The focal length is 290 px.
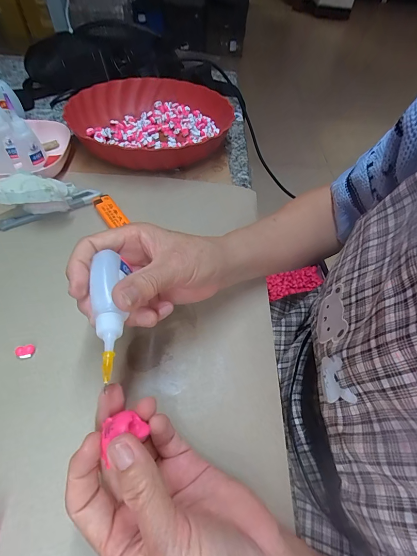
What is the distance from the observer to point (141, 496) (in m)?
0.146

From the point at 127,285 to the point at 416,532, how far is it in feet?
0.661

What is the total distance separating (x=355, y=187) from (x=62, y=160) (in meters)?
0.365

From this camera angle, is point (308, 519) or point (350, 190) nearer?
point (308, 519)

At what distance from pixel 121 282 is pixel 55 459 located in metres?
0.140

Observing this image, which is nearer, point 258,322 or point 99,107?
point 258,322

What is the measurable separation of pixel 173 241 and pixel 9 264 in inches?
7.87

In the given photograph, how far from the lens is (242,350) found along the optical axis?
10.72 inches

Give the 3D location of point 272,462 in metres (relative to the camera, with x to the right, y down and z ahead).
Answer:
(0.049, 0.141, 0.224)

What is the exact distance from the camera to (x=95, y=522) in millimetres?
162

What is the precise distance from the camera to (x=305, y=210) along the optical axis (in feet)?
1.098

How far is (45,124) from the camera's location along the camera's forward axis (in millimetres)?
448

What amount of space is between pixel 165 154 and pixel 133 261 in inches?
7.92

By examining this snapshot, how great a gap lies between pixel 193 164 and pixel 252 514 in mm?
403

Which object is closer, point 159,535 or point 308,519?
point 159,535

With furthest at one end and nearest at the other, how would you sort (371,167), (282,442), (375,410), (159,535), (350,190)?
(350,190), (371,167), (282,442), (375,410), (159,535)

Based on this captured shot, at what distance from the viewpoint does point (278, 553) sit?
15.9 cm

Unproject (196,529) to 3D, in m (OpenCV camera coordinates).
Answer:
(-0.006, 0.125, 0.147)

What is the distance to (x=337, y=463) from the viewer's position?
0.196 m

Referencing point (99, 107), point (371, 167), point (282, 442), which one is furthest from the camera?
point (99, 107)

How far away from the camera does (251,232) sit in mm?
288

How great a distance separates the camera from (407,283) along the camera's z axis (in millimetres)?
166

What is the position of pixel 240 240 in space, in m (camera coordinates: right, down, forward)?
(0.030, -0.034, 0.272)
